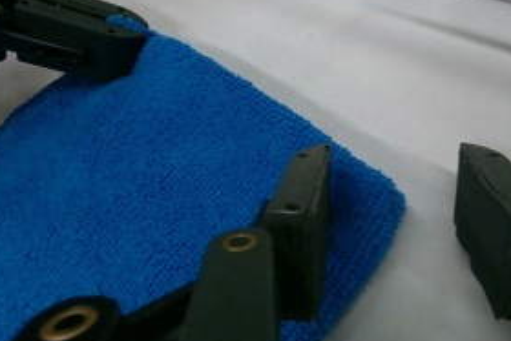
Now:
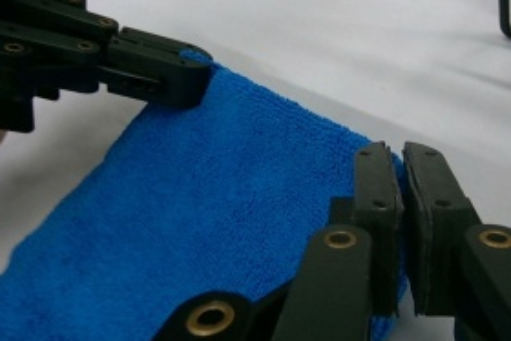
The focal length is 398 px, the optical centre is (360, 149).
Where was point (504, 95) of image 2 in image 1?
[443, 40]
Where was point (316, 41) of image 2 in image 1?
out of view
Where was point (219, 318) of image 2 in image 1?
on the gripper
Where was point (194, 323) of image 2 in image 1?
on the gripper
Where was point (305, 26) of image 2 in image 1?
out of view
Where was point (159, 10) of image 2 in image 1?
out of view
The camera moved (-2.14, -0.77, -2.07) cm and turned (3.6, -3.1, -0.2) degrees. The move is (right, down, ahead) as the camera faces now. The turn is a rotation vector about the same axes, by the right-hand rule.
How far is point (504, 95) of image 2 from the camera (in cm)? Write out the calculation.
Same point in image 1: (443, 40)
Lens distortion: small
With the camera's turn undone = (443, 40) rotated by (-3.6, 3.1, 0.2) degrees = (465, 66)
Shift in x = 465 - 504 = -39 px
Pixels from centre = 465 - 360 = 105 px
Depth = (focal length * move right - pixels from centre * move ahead) / shift = (398 * (-2.14) - 105 * (-2.07)) / (-39) = (-851.72 - (-217.35)) / (-39) = -634.37 / (-39) = 16.3 cm
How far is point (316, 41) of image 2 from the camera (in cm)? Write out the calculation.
Same point in image 1: out of view, so can't triangulate
Depth: about 21.4 cm
